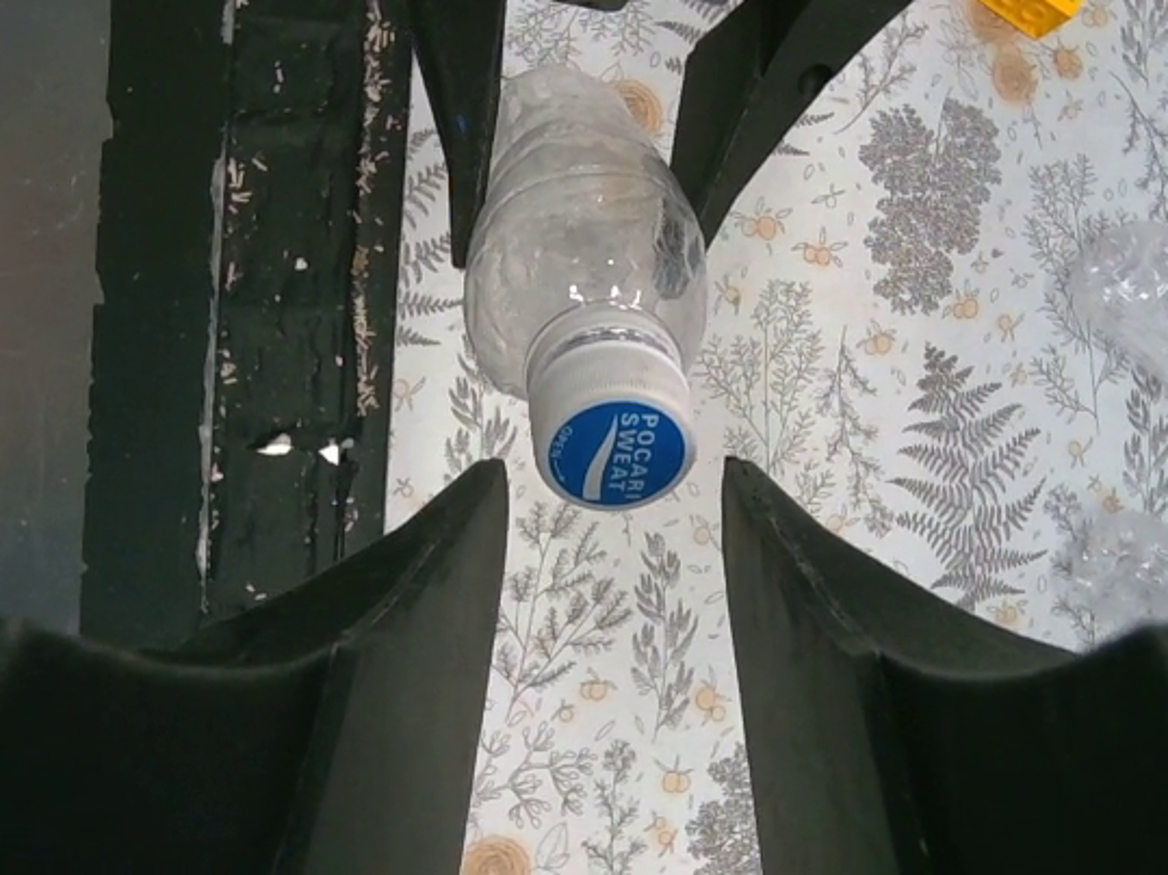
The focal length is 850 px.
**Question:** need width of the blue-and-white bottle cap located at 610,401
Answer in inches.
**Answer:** About 1.1 inches.

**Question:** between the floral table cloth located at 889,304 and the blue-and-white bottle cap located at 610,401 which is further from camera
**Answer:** The floral table cloth.

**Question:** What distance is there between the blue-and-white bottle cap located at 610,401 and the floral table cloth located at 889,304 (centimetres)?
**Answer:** About 37.8 centimetres.

